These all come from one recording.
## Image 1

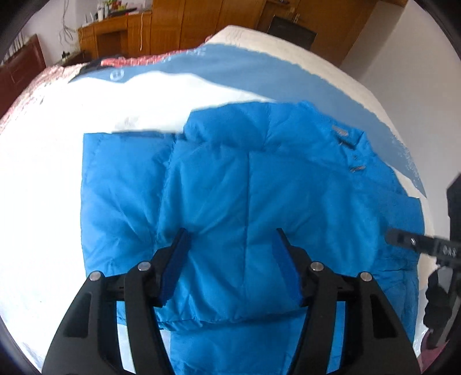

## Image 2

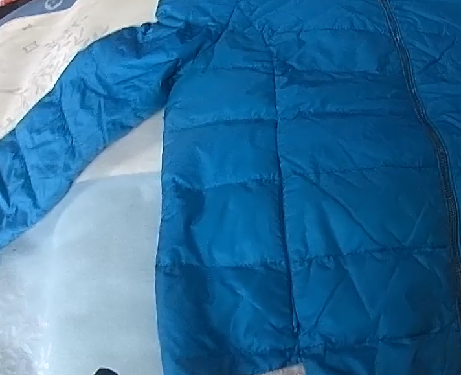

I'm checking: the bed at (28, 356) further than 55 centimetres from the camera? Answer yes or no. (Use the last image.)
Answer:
No.
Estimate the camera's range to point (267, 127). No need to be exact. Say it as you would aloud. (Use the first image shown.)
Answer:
Twenty-one centimetres.
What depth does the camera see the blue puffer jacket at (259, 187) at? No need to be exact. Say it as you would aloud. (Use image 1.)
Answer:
Fifteen centimetres.
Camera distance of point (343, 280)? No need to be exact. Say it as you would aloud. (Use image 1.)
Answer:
Seven centimetres.
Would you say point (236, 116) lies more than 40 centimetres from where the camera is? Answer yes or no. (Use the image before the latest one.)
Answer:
No.
